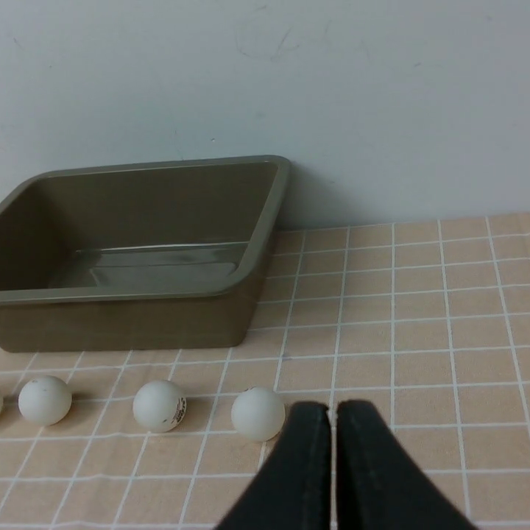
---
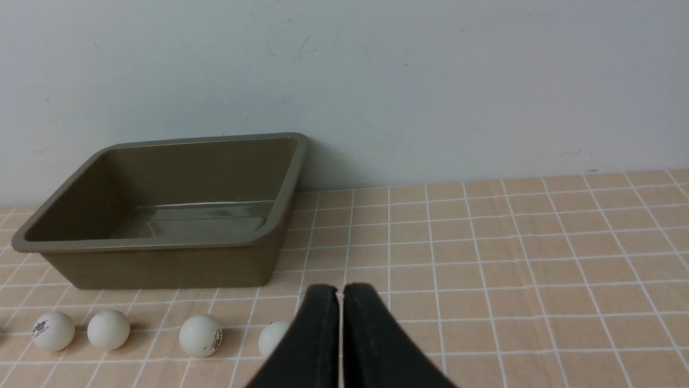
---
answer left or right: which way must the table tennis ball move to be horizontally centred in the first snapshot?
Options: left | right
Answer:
right
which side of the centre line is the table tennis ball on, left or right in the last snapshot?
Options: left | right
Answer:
left
